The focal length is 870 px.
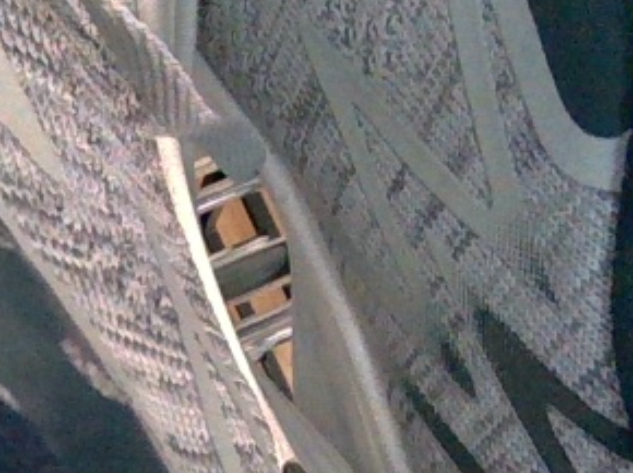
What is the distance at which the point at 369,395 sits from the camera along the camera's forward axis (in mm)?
137

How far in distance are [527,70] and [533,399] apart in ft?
0.118

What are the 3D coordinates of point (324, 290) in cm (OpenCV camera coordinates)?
(0.1, 0.9, 14.2)

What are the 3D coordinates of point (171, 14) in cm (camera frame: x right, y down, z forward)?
(-2.1, -3.3, 12.9)

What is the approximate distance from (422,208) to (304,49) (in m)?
0.028

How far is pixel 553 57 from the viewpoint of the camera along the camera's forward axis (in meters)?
0.089

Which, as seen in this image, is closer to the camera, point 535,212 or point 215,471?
point 215,471

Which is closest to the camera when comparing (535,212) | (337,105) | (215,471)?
(215,471)

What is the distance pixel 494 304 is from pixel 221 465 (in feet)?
0.134

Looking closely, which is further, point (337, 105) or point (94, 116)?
point (337, 105)

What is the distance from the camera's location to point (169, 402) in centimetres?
7.2

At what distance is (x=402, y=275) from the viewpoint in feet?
0.382

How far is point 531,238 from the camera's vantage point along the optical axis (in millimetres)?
96

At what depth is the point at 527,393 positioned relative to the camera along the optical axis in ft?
0.335

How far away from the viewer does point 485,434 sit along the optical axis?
110mm

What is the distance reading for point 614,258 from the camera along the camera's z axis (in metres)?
0.089

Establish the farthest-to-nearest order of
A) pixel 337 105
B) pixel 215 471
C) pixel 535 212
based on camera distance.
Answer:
pixel 337 105 → pixel 535 212 → pixel 215 471

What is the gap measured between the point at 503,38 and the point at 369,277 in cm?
4.2

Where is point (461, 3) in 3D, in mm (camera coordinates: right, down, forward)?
(15, -24, 97)

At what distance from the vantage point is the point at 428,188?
0.107 metres

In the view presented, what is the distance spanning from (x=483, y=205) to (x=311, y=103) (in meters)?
0.033

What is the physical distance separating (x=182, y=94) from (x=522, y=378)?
1.95 inches
